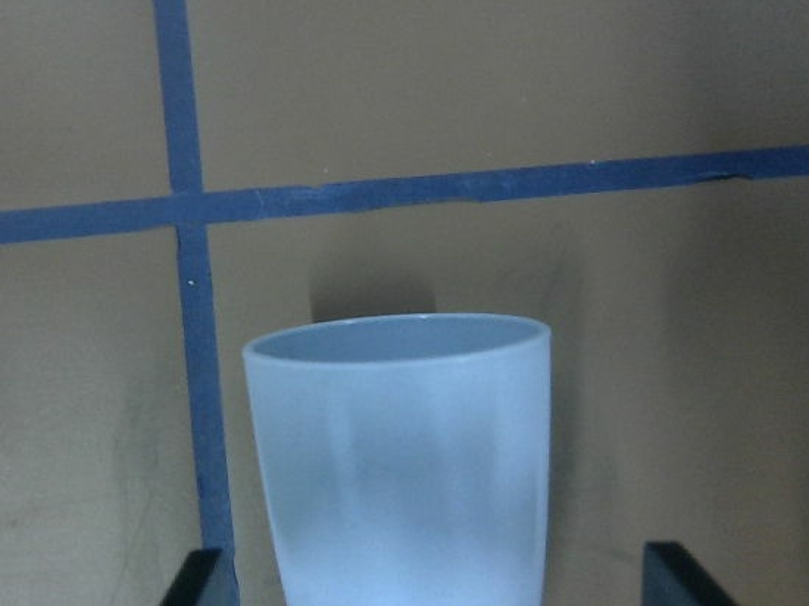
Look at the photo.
lateral/vertical alignment correction for the cup at x=400, y=424
(Unit: mm) No need to be exact. Tell me briefly.
=> Approximately 7 millimetres left and 37 millimetres up.
How far back from the lens is the cup at x=400, y=424? (Unit: mm) No need to be exact. Tell me briefly.
=> 143 millimetres or so.
